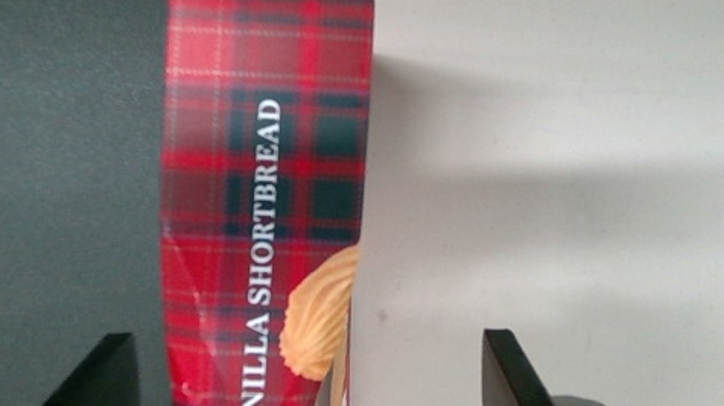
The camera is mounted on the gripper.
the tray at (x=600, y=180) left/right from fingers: 106 mm right
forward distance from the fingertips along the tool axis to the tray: 62 mm
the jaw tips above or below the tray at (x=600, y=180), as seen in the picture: below
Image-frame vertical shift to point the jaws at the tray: up
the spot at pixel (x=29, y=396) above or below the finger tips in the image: below
